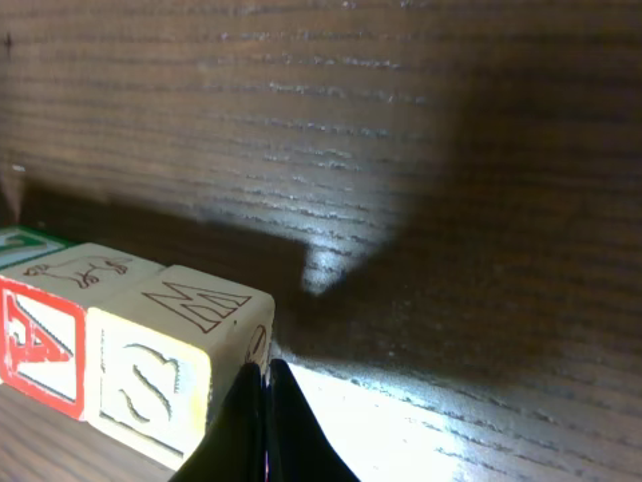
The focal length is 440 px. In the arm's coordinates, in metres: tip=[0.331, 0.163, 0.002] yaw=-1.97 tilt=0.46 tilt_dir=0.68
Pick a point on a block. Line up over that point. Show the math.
Block: pixel (182, 328)
Going straight down, the gripper lands at: (280, 368)
Offset right in the image ≈ -0.011 m
Offset up in the image ≈ 0.019 m
Image right, in the arm's axes = (cos(yaw), sin(yaw)) = (cos(-1.97), sin(-1.97)) = (-0.389, -0.921)
Image up, in the arm's axes = (-sin(yaw), cos(yaw)) = (0.921, -0.389)
Move = offset right × image right + offset up × image up = -0.011 × (-0.389, -0.921) + 0.019 × (0.921, -0.389) = (0.022, 0.003) m
Goal = tip + move = (0.331, 0.163) + (0.022, 0.003) = (0.353, 0.166) m
Length of the move = √(0.022² + 0.003²) = 0.022 m
Lined up before the move (within 0.02 m)? 0.022 ≥ 0.02, so no
